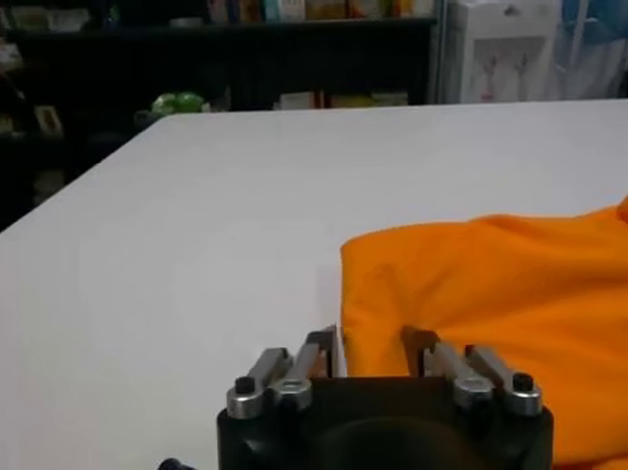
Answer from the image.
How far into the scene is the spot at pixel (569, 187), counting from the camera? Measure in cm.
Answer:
The camera is 37 centimeters from the spot at pixel (569, 187).
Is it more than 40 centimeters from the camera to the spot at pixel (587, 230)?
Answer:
no
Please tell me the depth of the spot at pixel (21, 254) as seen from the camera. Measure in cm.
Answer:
It's about 36 centimeters away.
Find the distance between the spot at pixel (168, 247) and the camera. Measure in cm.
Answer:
35 centimeters from the camera.
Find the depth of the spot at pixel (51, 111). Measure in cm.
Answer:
Maybe 187 centimeters.
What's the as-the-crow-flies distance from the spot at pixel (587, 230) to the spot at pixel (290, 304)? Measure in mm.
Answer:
My estimate is 213 millimeters.
